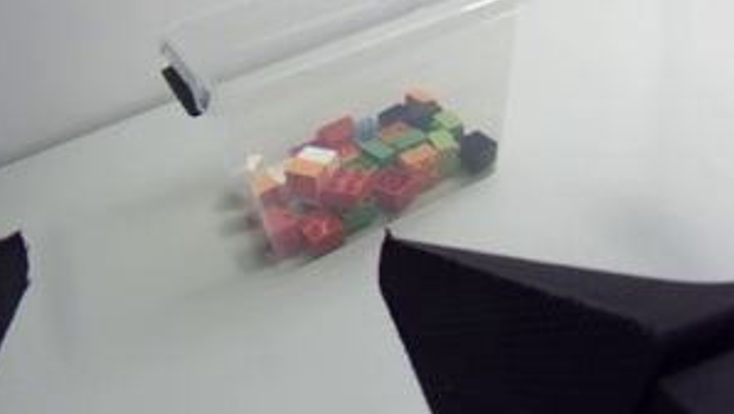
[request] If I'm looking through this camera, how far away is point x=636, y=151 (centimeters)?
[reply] 51.9 centimeters
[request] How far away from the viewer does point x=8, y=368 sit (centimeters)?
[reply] 37.6 centimeters
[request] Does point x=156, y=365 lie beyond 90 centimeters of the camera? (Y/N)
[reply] N
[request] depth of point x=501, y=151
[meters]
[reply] 0.552 meters
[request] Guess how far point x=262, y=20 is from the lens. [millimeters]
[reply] 488 millimeters
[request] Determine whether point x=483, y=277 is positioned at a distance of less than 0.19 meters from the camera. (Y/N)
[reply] Y
